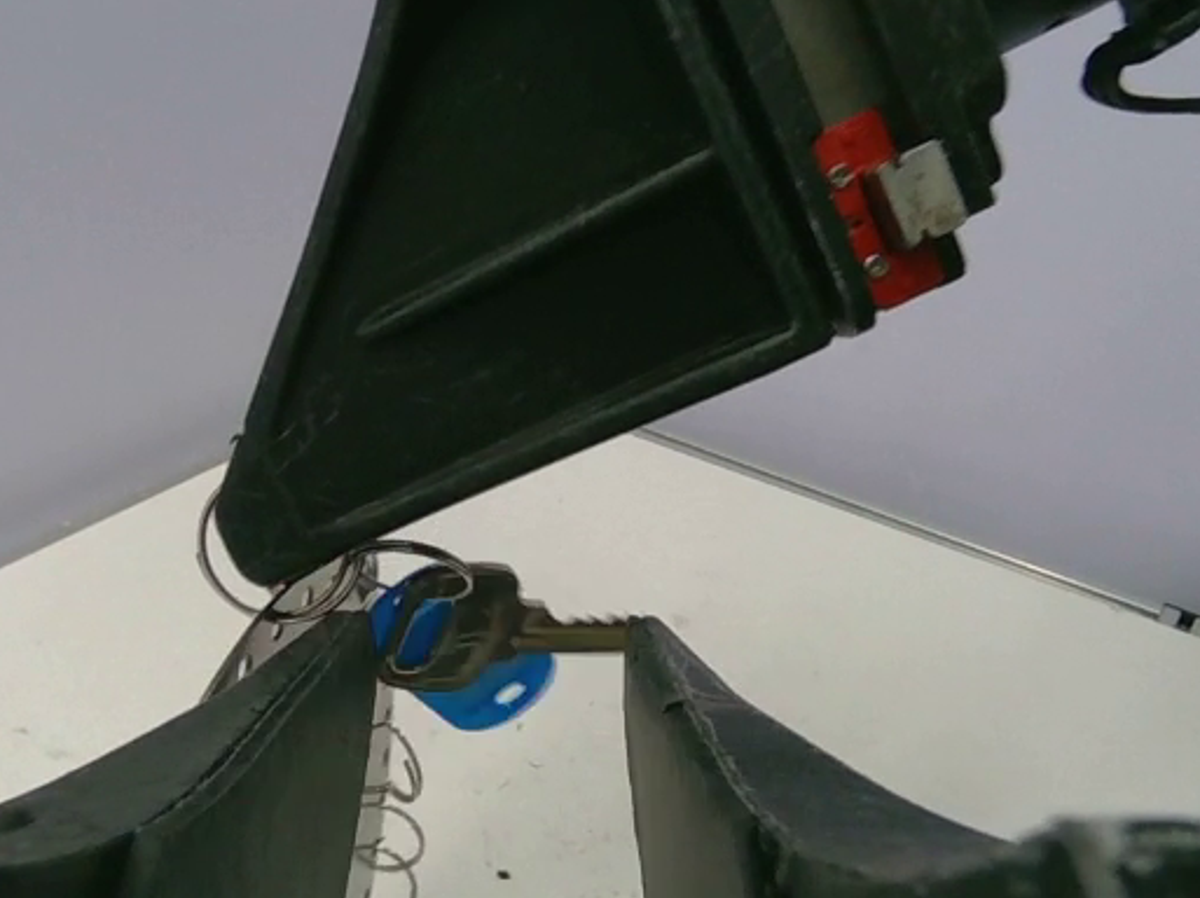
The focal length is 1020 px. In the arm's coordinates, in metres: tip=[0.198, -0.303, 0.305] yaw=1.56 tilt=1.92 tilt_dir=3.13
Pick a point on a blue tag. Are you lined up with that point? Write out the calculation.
Blue tag: at (511, 681)
Spot straight below the gripper: (495, 632)
Error right in the image ≈ 0.003 m
Error up in the image ≈ 0.001 m
Image right, in the arm's axes = (cos(yaw), sin(yaw)) = (cos(1.56), sin(1.56)) = (0.011, 1.000)
Image up, in the arm's axes = (-sin(yaw), cos(yaw)) = (-1.000, 0.011)
Move = error right * image right + error up * image up = 0.003 * (0.011, 1.000) + 0.001 * (-1.000, 0.011) = (-0.001, 0.003) m
New position = tip + move = (0.198, -0.303) + (-0.001, 0.003) = (0.197, -0.300) m
Length of the move = sqrt((-0.001)^2 + 0.003^2) = 0.003 m
Lined up (within 0.02 m)? 0.003 < 0.02, so yes
